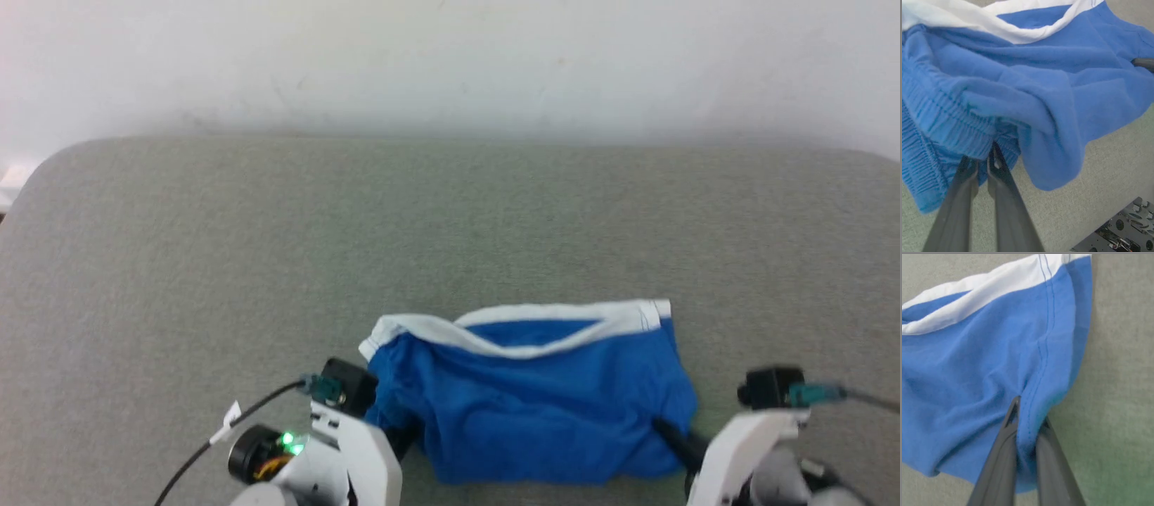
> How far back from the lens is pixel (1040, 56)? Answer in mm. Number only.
193
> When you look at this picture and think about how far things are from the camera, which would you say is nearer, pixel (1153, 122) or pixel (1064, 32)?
pixel (1064, 32)
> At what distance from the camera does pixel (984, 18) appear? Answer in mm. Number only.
165
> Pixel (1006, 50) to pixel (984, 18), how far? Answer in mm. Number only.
37
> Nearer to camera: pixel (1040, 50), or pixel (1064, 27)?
pixel (1040, 50)
